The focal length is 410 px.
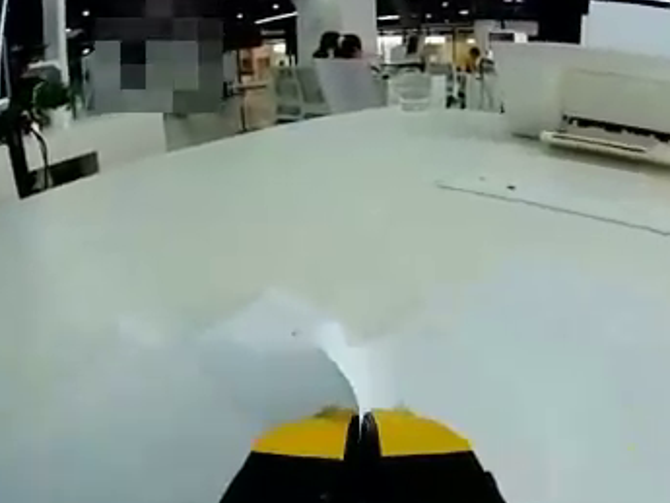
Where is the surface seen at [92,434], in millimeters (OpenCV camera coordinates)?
(-89, 67, 119)

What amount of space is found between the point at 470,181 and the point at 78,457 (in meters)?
0.36

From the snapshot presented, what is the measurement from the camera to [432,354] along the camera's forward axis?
0.15 metres

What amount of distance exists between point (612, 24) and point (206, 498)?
3.080ft

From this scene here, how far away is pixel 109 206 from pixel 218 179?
0.404 ft

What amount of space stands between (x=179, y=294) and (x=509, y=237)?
0.665ft

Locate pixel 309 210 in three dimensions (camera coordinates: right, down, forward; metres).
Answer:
(-0.020, -0.032, 0.318)

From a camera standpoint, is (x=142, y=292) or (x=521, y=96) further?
(x=521, y=96)

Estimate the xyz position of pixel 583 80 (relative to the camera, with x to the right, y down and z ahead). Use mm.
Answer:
(353, -241, 466)

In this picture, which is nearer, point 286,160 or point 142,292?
point 142,292

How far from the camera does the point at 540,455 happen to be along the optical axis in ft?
0.34

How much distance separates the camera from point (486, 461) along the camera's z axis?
0.346 feet

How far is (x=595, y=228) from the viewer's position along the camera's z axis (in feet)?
0.82

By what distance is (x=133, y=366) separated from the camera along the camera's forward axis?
15.6 cm

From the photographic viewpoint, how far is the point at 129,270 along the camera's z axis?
23.9 centimetres

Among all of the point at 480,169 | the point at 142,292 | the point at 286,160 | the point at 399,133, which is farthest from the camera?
the point at 399,133

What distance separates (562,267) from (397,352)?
118 mm

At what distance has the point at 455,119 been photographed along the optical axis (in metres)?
0.77

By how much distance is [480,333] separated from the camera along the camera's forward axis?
6.44 inches

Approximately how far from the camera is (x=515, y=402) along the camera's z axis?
0.12 m

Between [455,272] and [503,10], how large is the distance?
3.13 m

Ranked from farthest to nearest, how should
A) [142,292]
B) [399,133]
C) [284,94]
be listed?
[284,94]
[399,133]
[142,292]

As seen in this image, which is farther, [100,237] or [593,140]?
[593,140]
